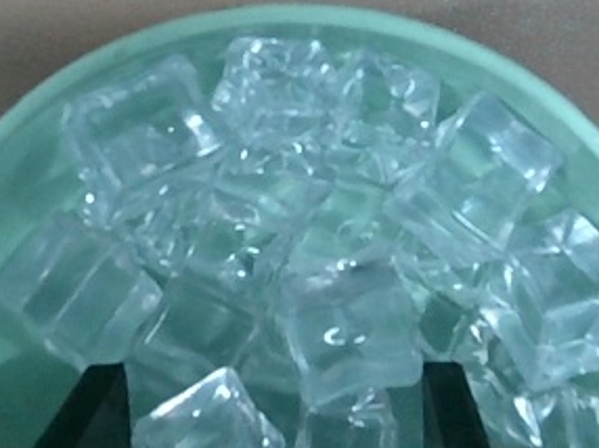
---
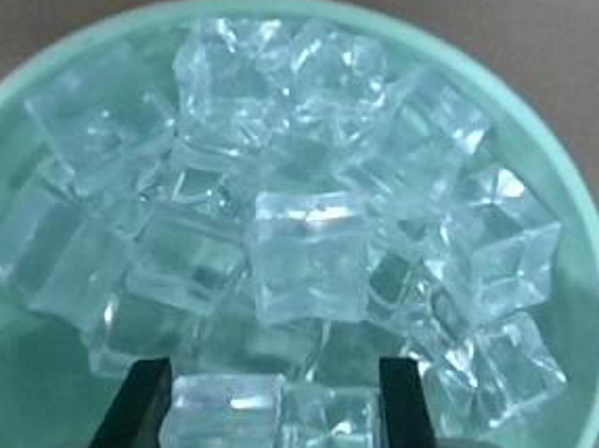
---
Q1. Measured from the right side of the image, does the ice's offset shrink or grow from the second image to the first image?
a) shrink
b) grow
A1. b

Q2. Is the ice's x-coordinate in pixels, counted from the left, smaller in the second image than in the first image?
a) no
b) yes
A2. a

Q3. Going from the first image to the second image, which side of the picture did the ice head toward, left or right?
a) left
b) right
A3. b

